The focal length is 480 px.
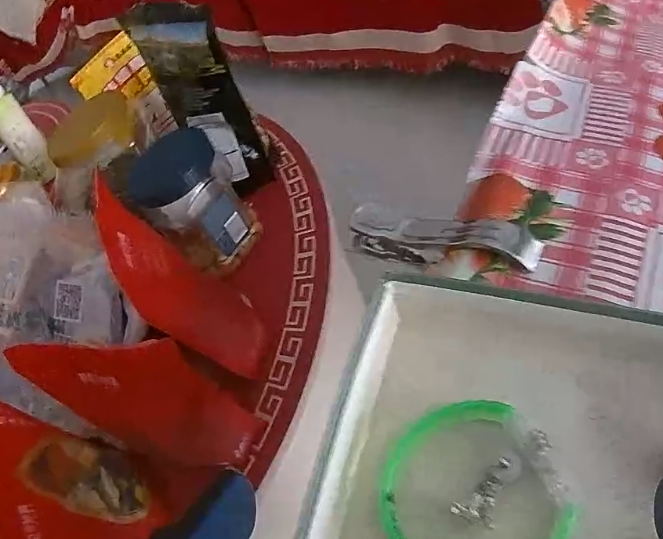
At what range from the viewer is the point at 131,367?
280 mm

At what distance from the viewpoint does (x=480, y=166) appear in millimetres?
268

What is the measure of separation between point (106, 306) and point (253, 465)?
0.668 feet

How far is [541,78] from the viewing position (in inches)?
11.69

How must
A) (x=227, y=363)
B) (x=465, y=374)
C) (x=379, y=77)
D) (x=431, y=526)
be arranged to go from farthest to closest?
(x=379, y=77)
(x=227, y=363)
(x=465, y=374)
(x=431, y=526)

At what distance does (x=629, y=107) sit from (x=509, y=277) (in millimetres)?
162

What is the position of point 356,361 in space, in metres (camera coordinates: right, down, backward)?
(0.009, 0.035, -0.183)

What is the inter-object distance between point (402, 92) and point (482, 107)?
0.210m

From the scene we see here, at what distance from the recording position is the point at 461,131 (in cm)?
102.0

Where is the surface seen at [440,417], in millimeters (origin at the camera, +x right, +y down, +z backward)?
(41, 57, -178)

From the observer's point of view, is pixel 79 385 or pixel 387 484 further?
pixel 79 385

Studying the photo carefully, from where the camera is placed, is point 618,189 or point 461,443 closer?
point 461,443

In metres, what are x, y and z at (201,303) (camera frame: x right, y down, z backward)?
(-0.108, 0.025, -0.386)

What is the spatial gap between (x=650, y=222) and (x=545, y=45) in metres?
0.169

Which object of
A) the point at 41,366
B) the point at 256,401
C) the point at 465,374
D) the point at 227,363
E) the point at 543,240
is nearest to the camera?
the point at 465,374

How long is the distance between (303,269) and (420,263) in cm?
26.7

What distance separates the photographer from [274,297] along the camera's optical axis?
19.72 inches

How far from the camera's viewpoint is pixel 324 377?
1.515ft

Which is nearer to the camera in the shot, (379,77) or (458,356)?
(458,356)

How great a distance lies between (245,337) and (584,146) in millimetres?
322

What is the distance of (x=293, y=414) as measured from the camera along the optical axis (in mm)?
426

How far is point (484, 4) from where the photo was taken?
0.876 metres

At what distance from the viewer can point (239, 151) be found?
54.8 centimetres
